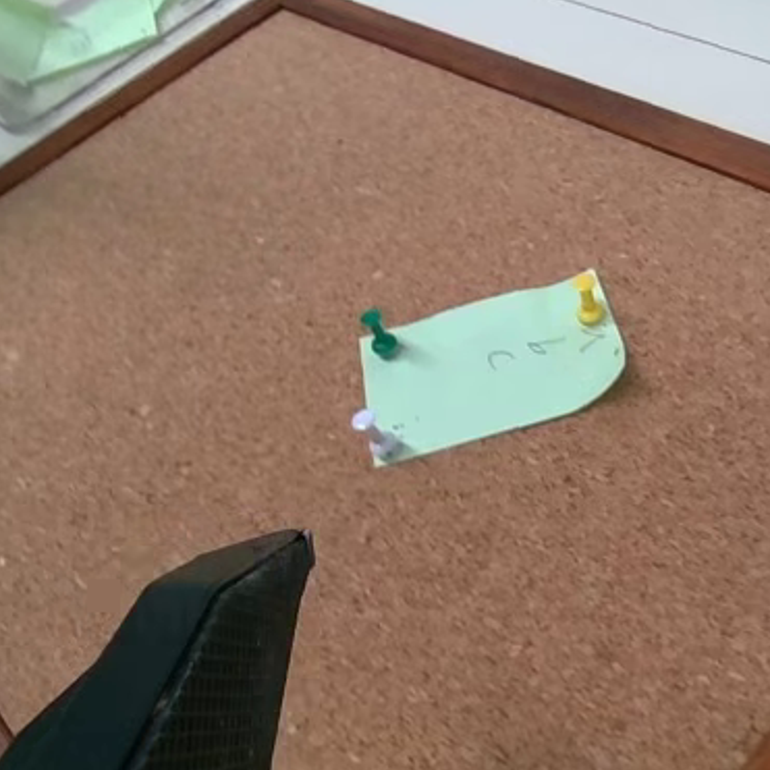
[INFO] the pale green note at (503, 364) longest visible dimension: 0.08 m
